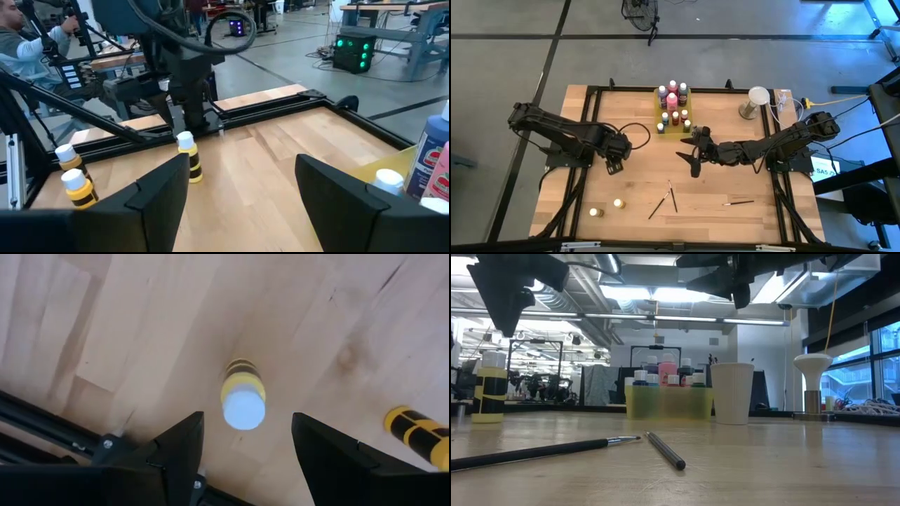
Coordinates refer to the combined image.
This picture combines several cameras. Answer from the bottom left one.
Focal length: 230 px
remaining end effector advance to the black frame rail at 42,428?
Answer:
12.0 centimetres
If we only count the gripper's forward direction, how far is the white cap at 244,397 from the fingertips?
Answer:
3.5 centimetres
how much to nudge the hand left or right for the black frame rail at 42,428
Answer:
21.6 centimetres left
